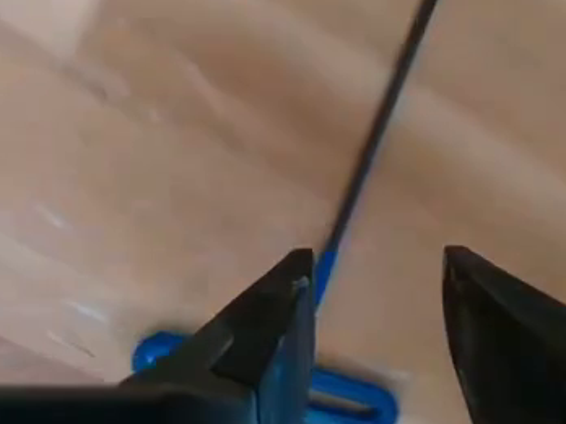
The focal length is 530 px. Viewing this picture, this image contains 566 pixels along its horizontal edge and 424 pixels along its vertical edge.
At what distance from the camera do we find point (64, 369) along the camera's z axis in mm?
162

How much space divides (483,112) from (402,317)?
67mm

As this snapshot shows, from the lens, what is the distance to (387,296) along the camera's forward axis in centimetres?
16.2

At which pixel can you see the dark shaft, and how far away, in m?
(386, 116), 0.147 m

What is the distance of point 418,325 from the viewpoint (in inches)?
6.49

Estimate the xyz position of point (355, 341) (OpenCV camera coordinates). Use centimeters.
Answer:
(2.3, 4.0, 16.5)

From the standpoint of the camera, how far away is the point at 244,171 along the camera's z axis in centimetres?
14.9

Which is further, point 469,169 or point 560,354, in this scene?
point 469,169

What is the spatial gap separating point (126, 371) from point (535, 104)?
0.144 metres

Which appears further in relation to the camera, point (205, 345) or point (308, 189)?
point (308, 189)

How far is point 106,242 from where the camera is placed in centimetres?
15.3

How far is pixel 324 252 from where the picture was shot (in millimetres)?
157

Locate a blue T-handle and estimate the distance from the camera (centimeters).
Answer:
[352,419], 16.6 centimeters

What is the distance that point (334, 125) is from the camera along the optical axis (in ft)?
0.483

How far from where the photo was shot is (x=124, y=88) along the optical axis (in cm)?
14.2

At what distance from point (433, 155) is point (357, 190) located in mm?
25

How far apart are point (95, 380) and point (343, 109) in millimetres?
107

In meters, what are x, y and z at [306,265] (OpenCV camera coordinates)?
(0.004, 0.009, 0.093)
